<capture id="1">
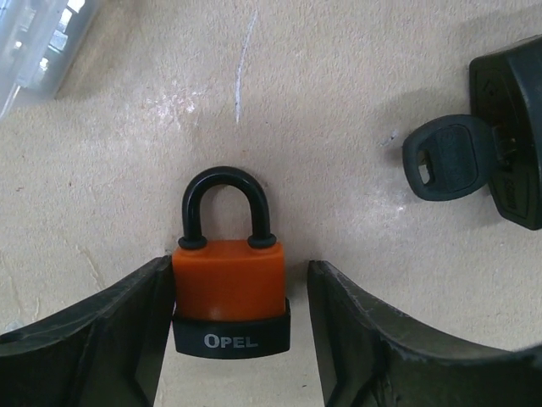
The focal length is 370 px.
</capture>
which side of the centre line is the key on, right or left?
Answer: right
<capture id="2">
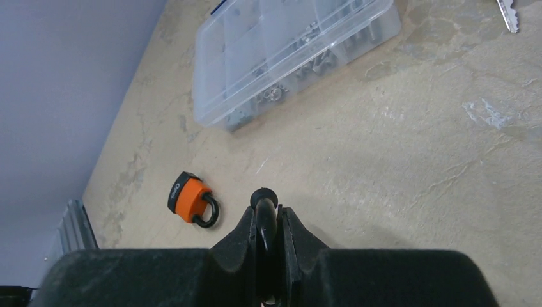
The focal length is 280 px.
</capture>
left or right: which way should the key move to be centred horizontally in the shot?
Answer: left
